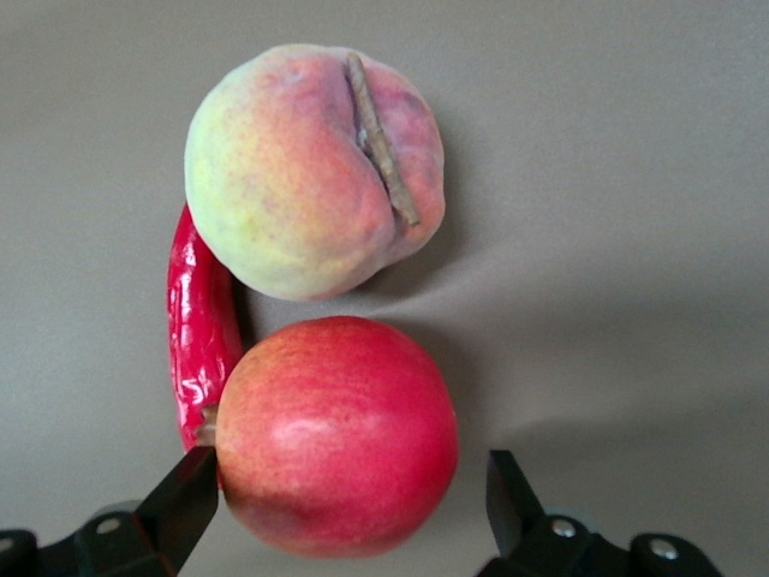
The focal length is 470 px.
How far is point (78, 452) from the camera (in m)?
0.215
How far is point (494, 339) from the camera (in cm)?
18.0
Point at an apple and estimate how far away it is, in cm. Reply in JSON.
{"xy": [338, 434], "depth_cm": 11.9}
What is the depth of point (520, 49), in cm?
17.4
